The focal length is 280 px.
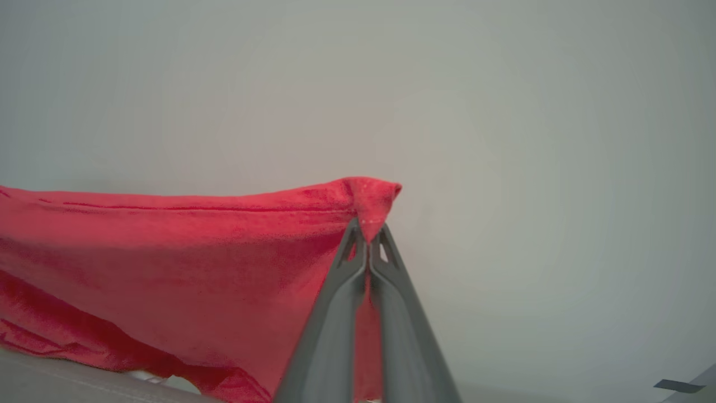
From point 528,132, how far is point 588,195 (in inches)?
3.36

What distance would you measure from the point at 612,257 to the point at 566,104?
17.1 cm

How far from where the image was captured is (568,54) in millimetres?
189

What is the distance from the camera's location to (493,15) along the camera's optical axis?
18.4 centimetres

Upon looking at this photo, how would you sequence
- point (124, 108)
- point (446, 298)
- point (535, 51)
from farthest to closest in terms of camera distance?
1. point (446, 298)
2. point (124, 108)
3. point (535, 51)

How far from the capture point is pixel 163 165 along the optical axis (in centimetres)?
31.0

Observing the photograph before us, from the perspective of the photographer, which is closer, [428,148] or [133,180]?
[428,148]

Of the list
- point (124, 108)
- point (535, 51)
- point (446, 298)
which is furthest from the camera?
point (446, 298)

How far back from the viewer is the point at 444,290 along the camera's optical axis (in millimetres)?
316

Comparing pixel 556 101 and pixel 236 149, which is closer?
pixel 556 101

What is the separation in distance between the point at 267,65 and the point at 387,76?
0.317 feet

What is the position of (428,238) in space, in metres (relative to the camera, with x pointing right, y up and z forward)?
(0.072, -0.038, 0.279)

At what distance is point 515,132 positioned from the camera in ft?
0.72

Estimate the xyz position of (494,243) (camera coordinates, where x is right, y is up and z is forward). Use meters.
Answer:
(0.137, -0.042, 0.273)

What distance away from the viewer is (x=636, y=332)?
12.20 inches

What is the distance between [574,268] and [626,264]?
5.1cm

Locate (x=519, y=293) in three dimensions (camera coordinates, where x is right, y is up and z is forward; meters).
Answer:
(0.183, -0.104, 0.305)

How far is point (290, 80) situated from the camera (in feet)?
0.72

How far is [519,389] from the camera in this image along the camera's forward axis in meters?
0.43

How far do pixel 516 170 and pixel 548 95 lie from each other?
0.06 meters

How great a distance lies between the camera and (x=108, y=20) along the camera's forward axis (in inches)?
8.42

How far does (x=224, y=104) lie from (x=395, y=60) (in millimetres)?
150
